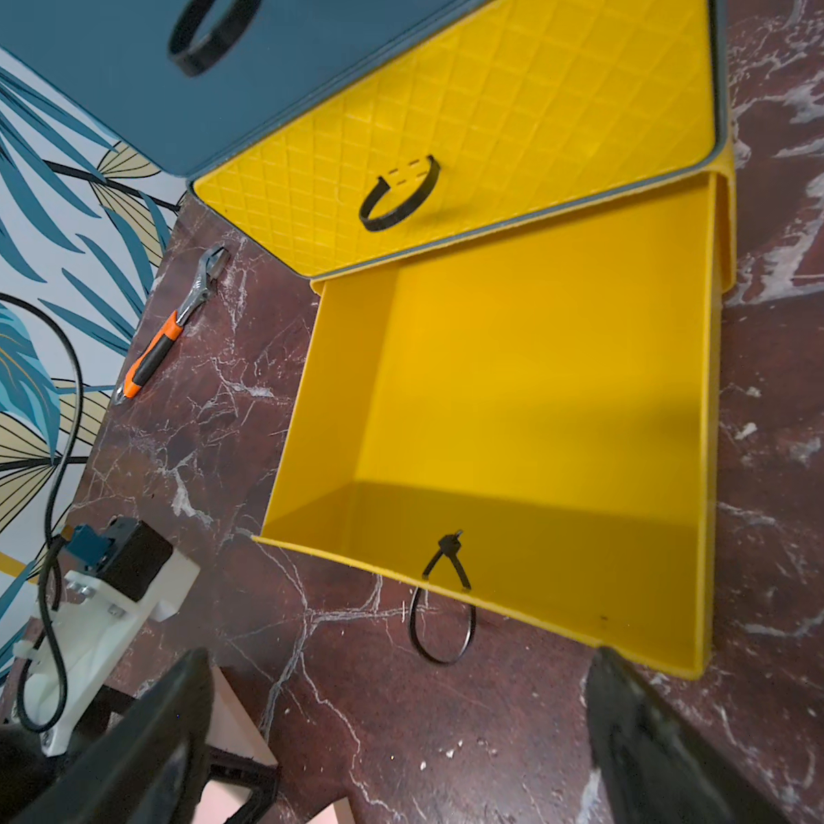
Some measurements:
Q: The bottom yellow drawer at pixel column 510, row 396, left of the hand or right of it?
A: Right.
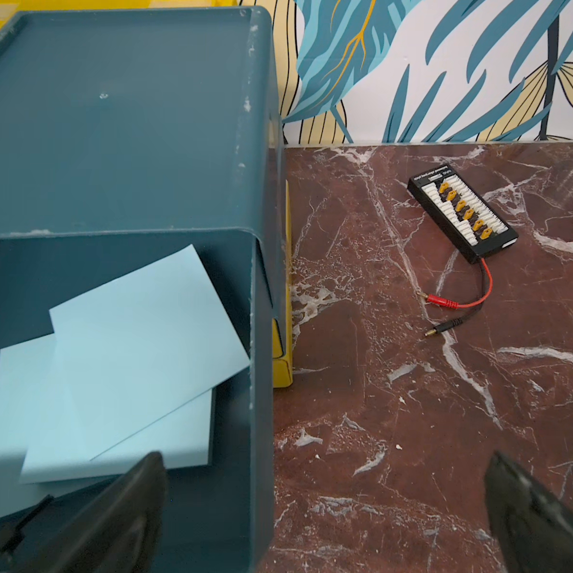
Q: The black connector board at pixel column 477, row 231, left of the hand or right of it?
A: Right.
